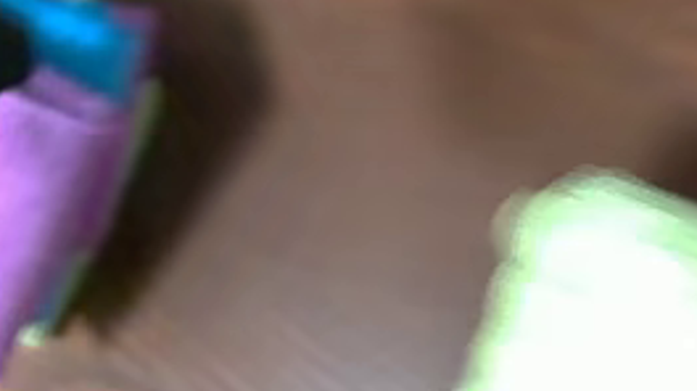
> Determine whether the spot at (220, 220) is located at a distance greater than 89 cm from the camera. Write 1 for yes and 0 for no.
0
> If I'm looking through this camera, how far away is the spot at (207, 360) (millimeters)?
347 mm, roughly.
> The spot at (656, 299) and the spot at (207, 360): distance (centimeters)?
Around 19 cm.
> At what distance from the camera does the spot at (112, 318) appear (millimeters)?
It's about 375 mm away.
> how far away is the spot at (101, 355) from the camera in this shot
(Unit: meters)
I'd estimate 0.37 m.
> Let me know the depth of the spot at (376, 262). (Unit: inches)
About 13 in from the camera.
